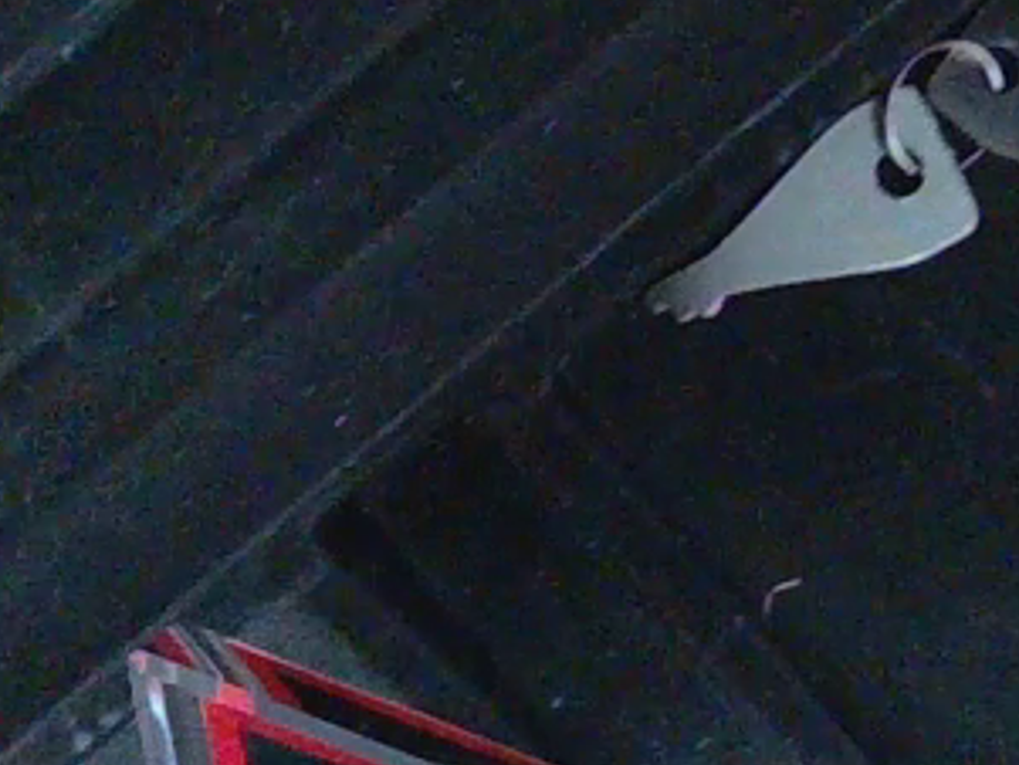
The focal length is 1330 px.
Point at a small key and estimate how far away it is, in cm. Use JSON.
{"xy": [851, 208], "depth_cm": 13.9}
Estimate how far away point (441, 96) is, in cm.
13.3
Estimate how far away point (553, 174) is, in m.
0.129
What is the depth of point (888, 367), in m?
0.143
